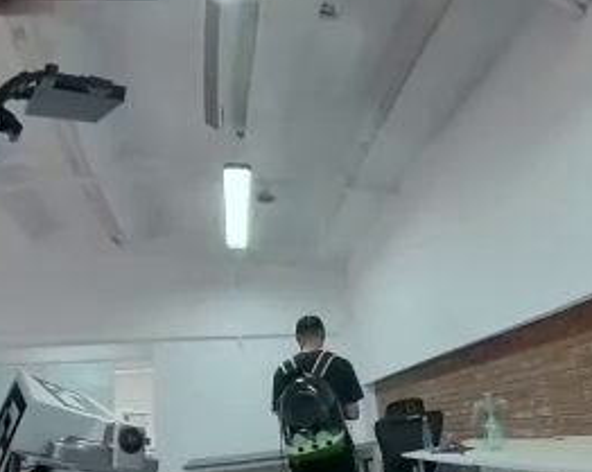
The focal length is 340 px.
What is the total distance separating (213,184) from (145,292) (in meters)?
1.597

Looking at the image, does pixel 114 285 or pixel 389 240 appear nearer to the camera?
pixel 389 240

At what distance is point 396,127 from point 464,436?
242.8cm

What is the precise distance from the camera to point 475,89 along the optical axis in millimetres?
2187

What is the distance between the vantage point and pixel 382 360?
3.185m

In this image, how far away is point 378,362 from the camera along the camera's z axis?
3.282m

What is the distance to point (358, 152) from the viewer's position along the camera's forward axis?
9.668 ft

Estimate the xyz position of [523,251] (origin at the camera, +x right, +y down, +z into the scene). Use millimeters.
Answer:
(1192, 19, 1583)

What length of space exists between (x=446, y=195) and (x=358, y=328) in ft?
7.091

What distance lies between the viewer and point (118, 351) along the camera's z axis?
148.12 inches

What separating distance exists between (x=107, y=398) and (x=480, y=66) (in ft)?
15.353

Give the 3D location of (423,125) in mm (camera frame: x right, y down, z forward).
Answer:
(938, -898, 2597)

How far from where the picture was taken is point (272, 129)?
2.777m

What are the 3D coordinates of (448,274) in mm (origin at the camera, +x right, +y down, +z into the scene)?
(1070, 233, 2261)

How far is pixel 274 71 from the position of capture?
1953 mm

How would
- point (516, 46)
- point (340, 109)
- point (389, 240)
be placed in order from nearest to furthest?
point (516, 46), point (340, 109), point (389, 240)

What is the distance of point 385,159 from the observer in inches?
116.47

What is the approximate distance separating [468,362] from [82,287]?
4.266 meters

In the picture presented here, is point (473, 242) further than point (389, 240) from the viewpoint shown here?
No

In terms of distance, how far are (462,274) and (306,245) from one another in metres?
2.346

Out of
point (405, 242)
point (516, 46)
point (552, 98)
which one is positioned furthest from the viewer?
point (405, 242)

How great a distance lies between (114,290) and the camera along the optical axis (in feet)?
13.183

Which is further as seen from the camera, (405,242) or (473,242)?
(405,242)
